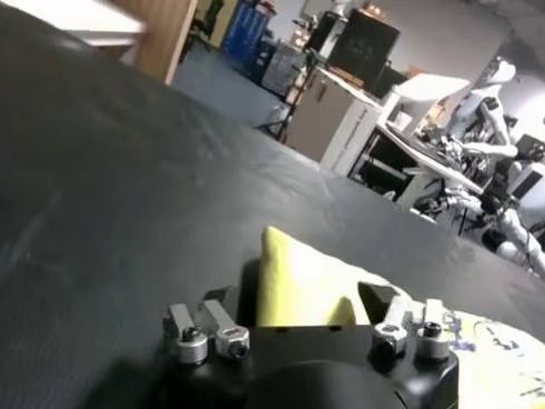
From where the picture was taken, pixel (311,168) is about 556mm away.
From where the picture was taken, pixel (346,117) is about 1181mm away.
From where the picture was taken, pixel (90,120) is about 349mm away.
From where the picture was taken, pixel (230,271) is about 257mm away.
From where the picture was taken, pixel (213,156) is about 418mm away.
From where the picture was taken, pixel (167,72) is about 1023mm away.
